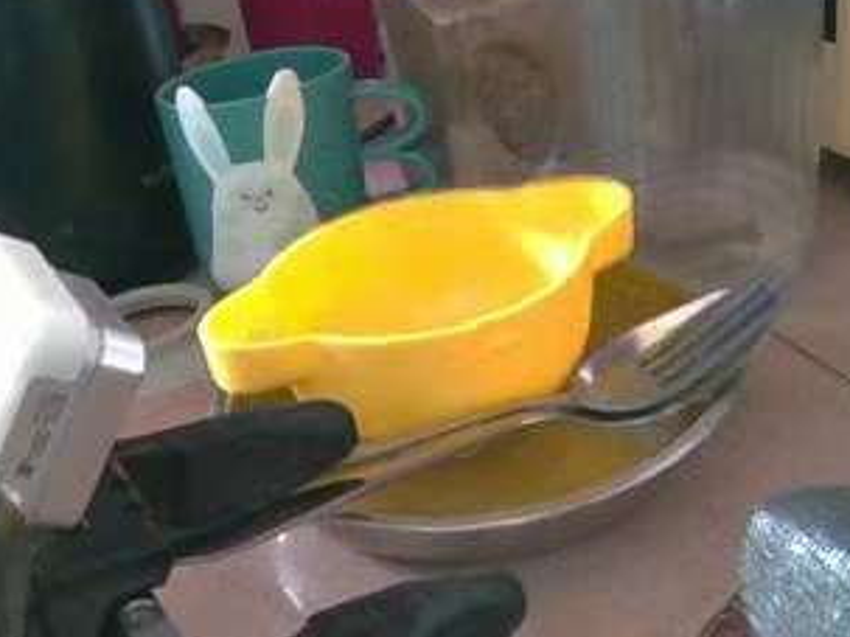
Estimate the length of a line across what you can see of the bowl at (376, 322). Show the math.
Physical size ≈ 13.7 cm
Opposite edges: (212, 370), (630, 249)
Size in the image = √((630 − 212)² + (370 − 249)²) = 435 px
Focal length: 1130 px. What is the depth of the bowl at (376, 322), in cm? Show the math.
Depth = focal length × physical size / size in the image = 1130 × 13.7 / 435 = 35.6 cm
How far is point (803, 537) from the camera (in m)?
0.089
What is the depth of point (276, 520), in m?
0.301
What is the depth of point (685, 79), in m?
0.391
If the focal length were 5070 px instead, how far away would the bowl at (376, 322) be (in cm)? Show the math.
Depth = focal length × physical size / size in the image = 5070 × 13.7 / 435 = 159.7 cm
